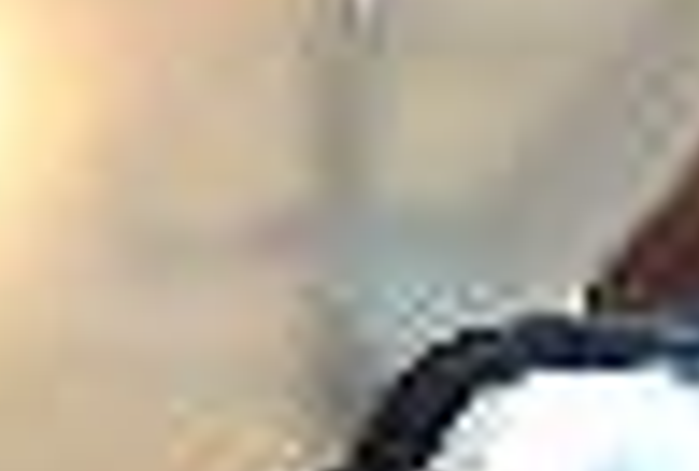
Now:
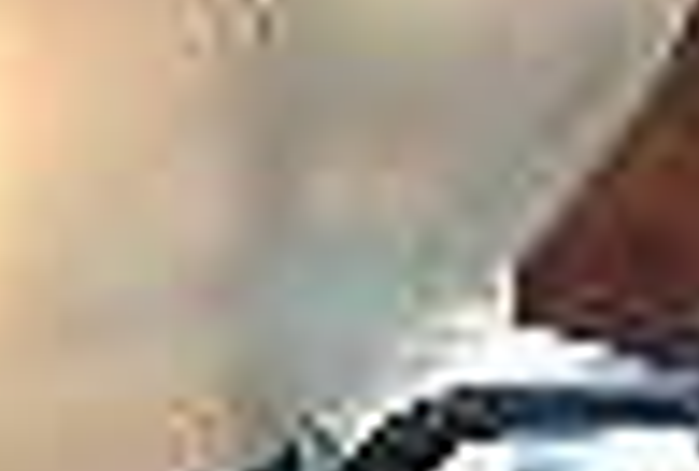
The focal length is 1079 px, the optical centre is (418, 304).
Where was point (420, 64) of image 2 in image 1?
[506, 59]
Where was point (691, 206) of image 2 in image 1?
out of view
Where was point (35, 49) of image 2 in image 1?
[117, 35]
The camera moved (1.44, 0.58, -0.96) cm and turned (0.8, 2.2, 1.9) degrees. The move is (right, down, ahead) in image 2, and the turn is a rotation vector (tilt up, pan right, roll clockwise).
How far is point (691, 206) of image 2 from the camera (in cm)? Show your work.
Match in image 1: out of view, so can't triangulate
Depth by eye ≈ 181.7 cm
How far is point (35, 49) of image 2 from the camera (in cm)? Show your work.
Match in image 1: (117, 35)
Lens distortion: too large to triangulate
Depth by eye ≈ 32.0 cm
